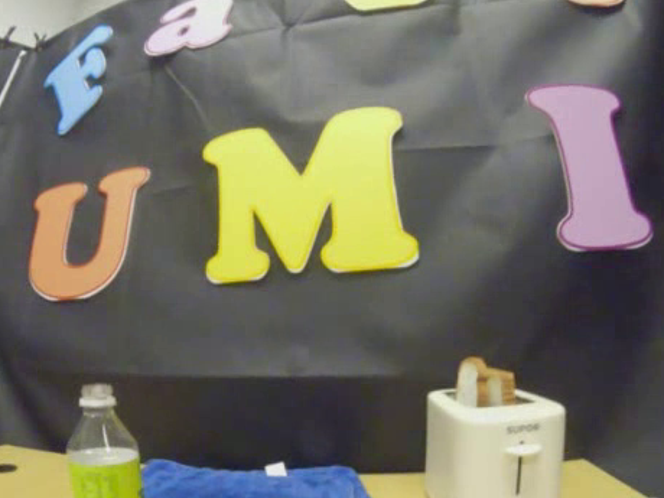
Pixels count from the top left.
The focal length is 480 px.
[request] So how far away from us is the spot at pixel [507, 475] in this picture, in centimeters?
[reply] 39.8
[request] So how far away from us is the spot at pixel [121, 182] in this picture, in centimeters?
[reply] 95.0
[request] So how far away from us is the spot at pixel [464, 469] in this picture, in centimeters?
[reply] 42.7
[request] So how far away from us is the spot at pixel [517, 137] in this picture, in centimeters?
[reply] 70.5
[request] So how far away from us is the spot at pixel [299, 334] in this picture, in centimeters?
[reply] 75.1
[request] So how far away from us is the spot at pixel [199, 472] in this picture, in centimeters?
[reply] 62.2
